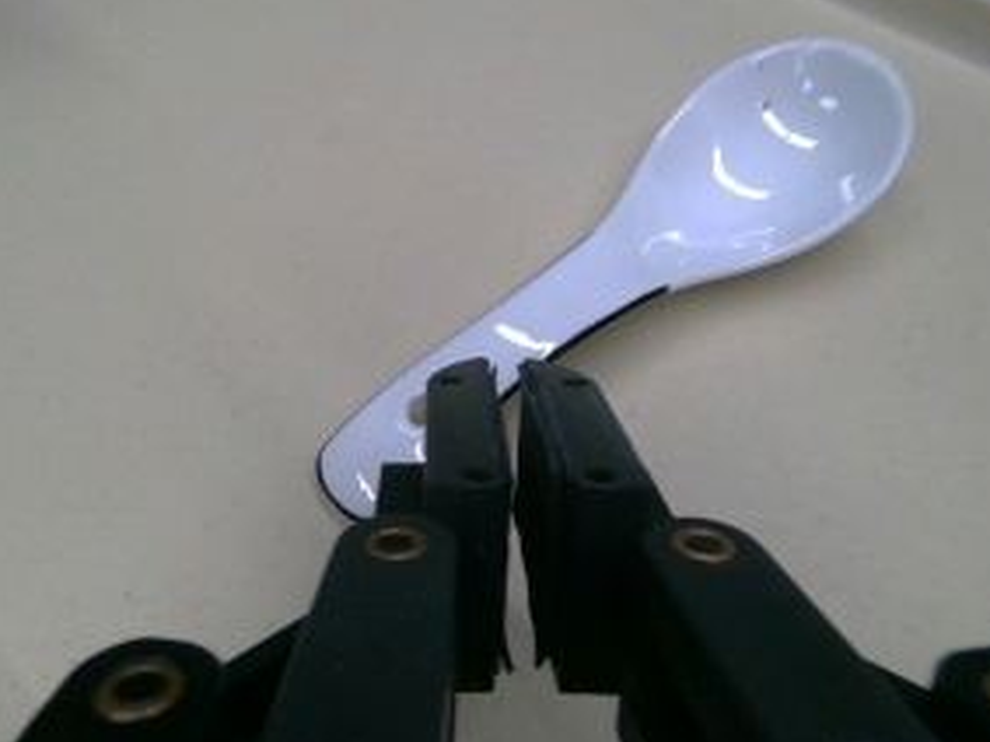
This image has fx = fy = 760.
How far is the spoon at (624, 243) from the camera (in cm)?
14.9
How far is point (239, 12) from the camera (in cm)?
20.8
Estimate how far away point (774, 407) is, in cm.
13.8
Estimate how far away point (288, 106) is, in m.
0.19
